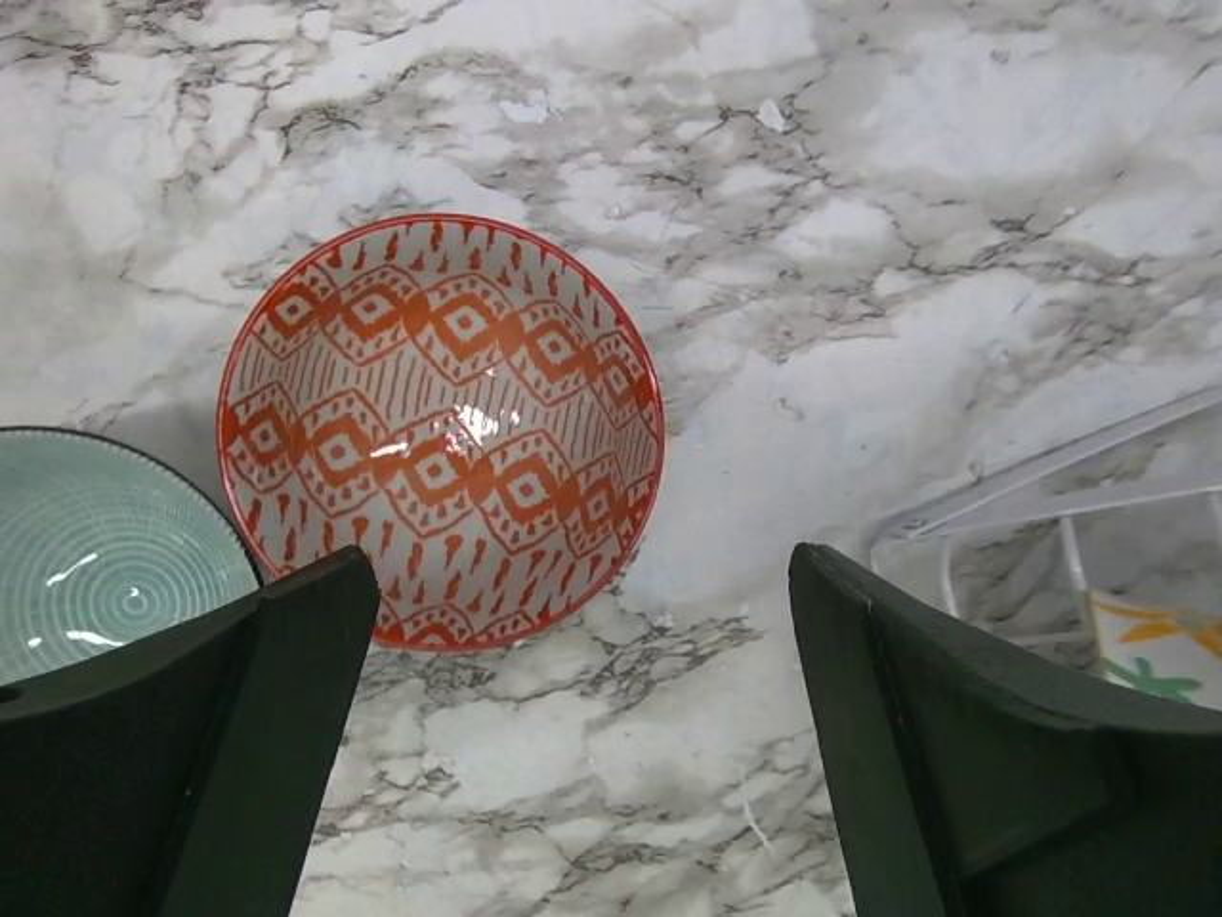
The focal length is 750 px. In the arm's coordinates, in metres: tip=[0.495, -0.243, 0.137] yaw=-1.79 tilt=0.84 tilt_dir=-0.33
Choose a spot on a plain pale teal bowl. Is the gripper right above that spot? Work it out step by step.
Plain pale teal bowl: at (117, 553)
Where the gripper would land: (555, 515)
Offset right in the picture ≈ -0.135 m
Offset up in the picture ≈ -0.011 m
Picture right, in the arm's axes = (cos(yaw), sin(yaw)) = (cos(-1.79), sin(-1.79)) = (-0.217, -0.976)
Picture up, in the arm's axes = (-sin(yaw), cos(yaw)) = (0.976, -0.217)
Move = offset right * picture right + offset up * picture up = -0.135 * (-0.217, -0.976) + (-0.011) * (0.976, -0.217) = (0.019, 0.134) m
New position = tip + move = (0.495, -0.243) + (0.019, 0.134) = (0.514, -0.109) m
Distance to move = sqrt(0.019^2 + 0.134^2) = 0.135 m
Lined up (within 0.02 m)? 0.135 >= 0.02, so no
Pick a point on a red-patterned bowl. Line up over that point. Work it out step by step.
Red-patterned bowl: at (443, 402)
Where the gripper would land: (555, 515)
Offset right in the picture ≈ -0.036 m
Offset up in the picture ≈ 0.036 m
Picture right, in the arm's axes = (cos(yaw), sin(yaw)) = (cos(-1.79), sin(-1.79)) = (-0.217, -0.976)
Picture up, in the arm's axes = (-sin(yaw), cos(yaw)) = (0.976, -0.217)
Move = offset right * picture right + offset up * picture up = -0.036 * (-0.217, -0.976) + 0.036 * (0.976, -0.217) = (0.043, 0.027) m
New position = tip + move = (0.495, -0.243) + (0.043, 0.027) = (0.538, -0.216) m
Distance to move = sqrt(0.043^2 + 0.027^2) = 0.051 m
Lined up already (within 0.02 m)? 0.051 >= 0.02, so no
